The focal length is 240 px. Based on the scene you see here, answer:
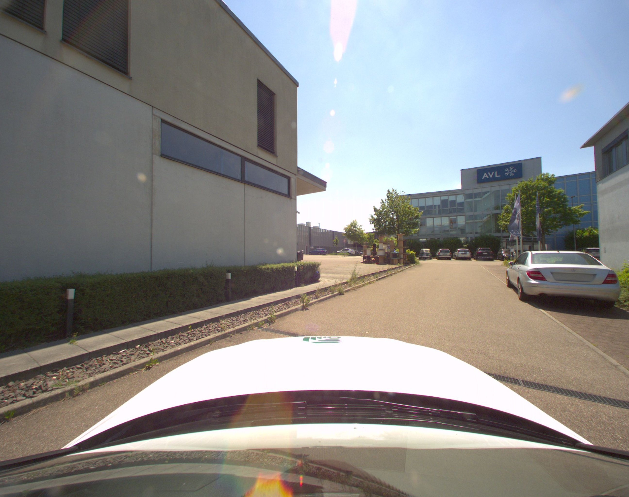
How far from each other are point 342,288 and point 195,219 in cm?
540

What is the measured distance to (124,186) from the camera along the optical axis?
5230 mm

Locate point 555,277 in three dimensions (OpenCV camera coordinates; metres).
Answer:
(5.92, 0.74, 5.89)

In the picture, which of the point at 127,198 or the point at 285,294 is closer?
the point at 127,198

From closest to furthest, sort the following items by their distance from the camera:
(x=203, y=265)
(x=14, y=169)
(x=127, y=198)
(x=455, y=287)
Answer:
(x=14, y=169)
(x=127, y=198)
(x=203, y=265)
(x=455, y=287)

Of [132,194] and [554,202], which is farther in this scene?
[554,202]

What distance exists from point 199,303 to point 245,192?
428 centimetres

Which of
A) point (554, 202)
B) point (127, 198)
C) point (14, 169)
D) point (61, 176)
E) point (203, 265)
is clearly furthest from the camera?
point (554, 202)

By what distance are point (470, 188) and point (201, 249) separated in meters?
44.0

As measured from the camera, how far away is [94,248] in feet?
15.8

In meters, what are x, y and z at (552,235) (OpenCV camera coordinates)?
(33.66, -1.71, 33.95)

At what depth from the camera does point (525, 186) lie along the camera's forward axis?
1129 inches

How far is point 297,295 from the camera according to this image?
694 centimetres

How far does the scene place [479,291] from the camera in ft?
27.7

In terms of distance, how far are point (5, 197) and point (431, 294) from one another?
1014 centimetres

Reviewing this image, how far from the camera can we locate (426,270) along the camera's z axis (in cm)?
1669

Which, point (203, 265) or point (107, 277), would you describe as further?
point (203, 265)

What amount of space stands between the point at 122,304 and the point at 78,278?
3.11ft

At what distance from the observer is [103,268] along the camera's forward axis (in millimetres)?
4923

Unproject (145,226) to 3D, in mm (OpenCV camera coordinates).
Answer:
(-4107, -480, 5580)

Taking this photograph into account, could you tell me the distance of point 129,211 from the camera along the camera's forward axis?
5.33 meters

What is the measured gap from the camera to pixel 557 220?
90.4ft

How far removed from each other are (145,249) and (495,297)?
9.82m
